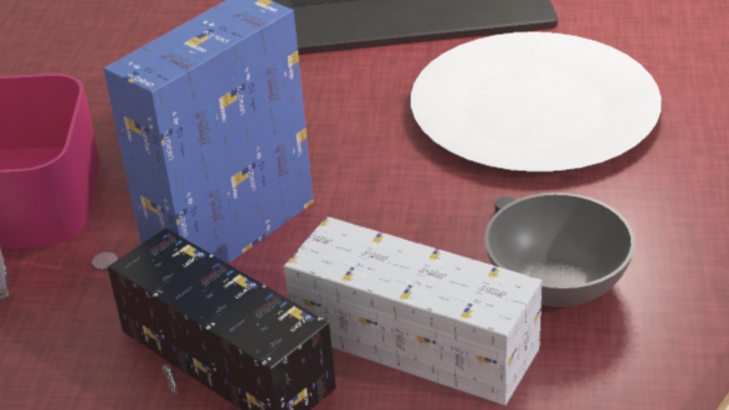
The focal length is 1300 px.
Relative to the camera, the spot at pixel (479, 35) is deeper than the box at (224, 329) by 455 mm.
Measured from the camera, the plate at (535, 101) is 1325 mm away.
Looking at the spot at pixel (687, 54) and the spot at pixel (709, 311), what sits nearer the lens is the spot at pixel (709, 311).
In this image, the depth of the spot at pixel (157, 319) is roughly 1036 mm.
